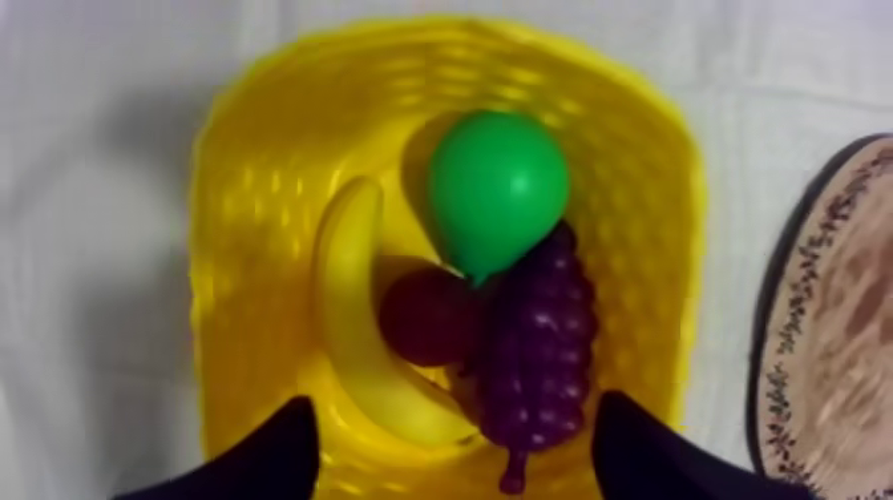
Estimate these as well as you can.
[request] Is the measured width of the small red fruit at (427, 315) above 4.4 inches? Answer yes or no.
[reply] no
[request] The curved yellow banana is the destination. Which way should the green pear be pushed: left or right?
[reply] left
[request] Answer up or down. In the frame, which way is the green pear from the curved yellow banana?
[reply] up
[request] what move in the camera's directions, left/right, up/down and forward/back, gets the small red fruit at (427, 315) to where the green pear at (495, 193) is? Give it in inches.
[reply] right by 1.2 inches / up by 2.2 inches / back by 0.9 inches
